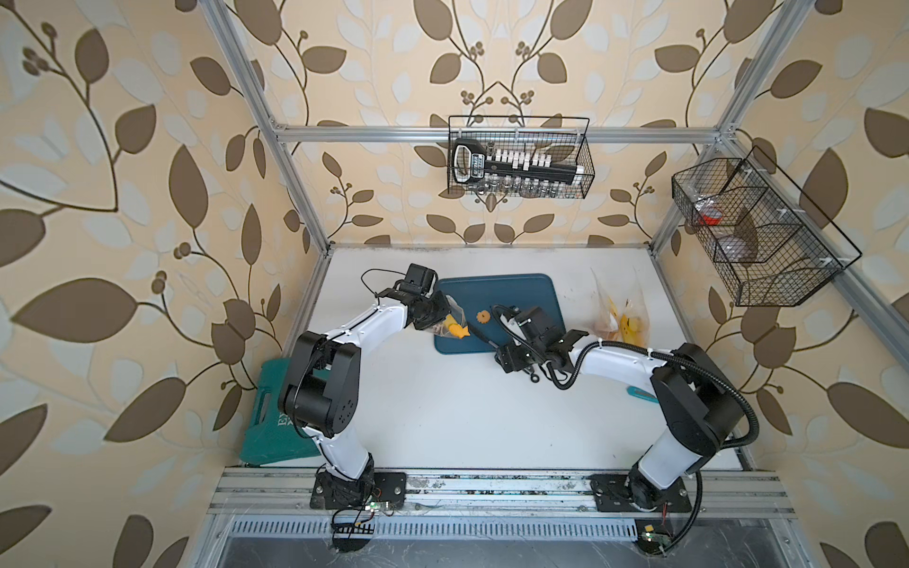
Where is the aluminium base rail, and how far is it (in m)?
(542, 497), 0.752 m
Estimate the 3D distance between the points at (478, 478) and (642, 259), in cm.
88.8
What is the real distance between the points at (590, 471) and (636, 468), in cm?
14.9
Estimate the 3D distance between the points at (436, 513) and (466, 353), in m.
0.371
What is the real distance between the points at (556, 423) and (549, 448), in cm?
6.1
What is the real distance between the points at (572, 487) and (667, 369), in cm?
42.0
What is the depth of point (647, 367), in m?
0.512
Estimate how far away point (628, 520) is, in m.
0.724
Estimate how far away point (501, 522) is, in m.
0.720
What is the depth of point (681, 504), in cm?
73.6
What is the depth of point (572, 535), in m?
0.709
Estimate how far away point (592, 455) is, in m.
0.807
